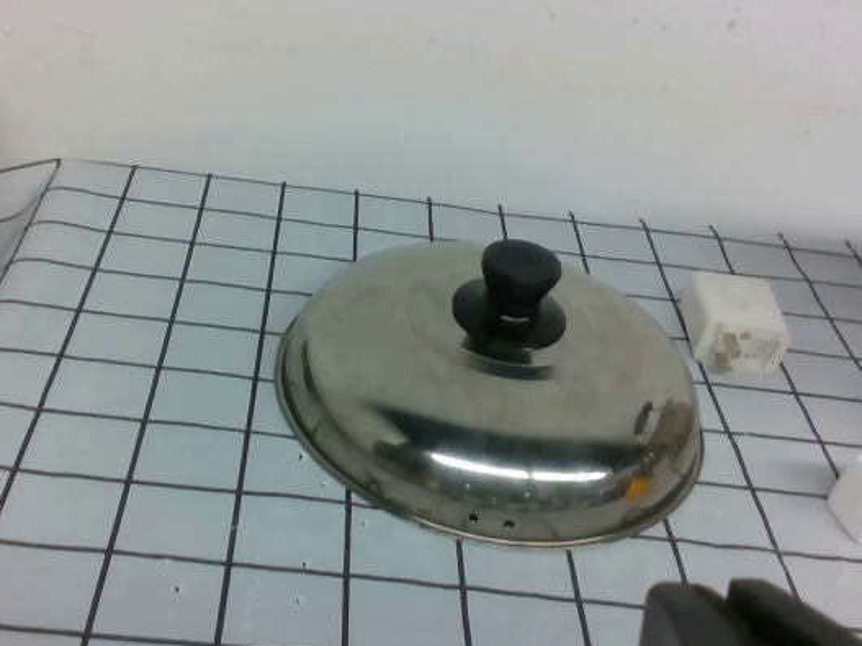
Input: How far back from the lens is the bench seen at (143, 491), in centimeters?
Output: I'd say 44 centimeters.
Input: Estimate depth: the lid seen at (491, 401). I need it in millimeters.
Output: It's roughly 457 millimeters from the lens.
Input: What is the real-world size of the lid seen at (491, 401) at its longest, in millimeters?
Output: Around 212 millimeters, longest side.
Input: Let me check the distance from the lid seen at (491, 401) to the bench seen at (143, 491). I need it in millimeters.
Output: Around 164 millimeters, point to point.
